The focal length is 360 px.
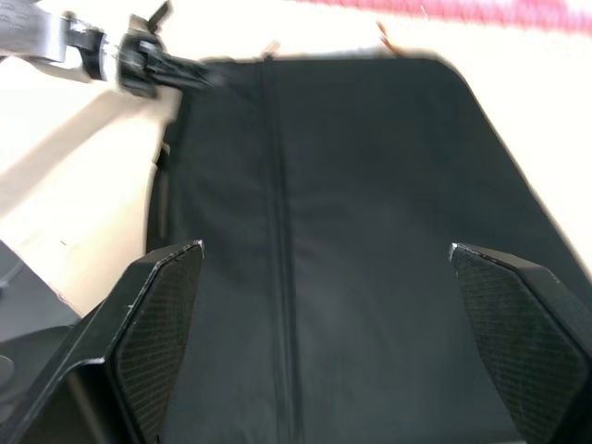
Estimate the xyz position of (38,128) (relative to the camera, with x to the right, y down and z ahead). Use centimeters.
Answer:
(-30.2, -11.0, 42.3)

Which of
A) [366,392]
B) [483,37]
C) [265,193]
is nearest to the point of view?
[366,392]

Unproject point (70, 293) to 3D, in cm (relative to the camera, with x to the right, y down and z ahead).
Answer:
(-17.5, 5.7, 28.1)

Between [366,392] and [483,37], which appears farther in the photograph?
[483,37]

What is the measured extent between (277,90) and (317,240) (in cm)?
18.9

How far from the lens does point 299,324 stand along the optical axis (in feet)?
0.803

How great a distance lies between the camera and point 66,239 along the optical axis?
31.5 centimetres

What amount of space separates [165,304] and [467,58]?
1.598ft

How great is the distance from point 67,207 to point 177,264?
31.8cm

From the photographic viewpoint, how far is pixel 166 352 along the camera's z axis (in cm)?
7.4

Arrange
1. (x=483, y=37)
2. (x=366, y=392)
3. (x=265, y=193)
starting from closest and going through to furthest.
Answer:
(x=366, y=392) → (x=265, y=193) → (x=483, y=37)

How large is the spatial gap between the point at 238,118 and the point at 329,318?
218mm

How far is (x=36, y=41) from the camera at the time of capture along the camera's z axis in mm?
325

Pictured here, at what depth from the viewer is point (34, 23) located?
32.1 centimetres

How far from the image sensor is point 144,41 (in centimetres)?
36.6

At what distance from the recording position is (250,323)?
24.7 cm

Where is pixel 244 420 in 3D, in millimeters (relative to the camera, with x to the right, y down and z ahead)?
(-29, 117, 212)

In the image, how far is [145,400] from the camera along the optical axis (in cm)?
6.4

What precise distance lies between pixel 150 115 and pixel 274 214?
0.737ft

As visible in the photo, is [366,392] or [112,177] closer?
[366,392]

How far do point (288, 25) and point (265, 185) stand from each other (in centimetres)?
33.7

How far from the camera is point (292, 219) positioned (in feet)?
0.963

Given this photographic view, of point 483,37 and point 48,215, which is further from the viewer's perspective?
point 483,37
